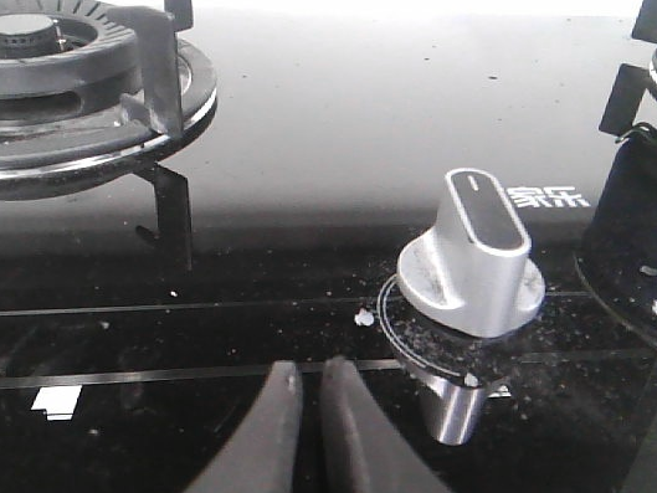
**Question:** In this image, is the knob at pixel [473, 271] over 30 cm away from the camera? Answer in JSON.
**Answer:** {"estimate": false}

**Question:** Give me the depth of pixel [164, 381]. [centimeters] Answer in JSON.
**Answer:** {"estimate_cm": 16.9}

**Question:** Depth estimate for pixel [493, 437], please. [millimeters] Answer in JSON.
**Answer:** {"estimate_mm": 159}

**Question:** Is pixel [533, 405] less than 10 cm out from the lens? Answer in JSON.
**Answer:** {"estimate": false}

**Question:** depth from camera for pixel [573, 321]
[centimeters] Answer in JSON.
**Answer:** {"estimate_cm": 19.7}

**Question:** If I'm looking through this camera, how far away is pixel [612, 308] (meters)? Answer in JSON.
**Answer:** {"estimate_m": 0.203}

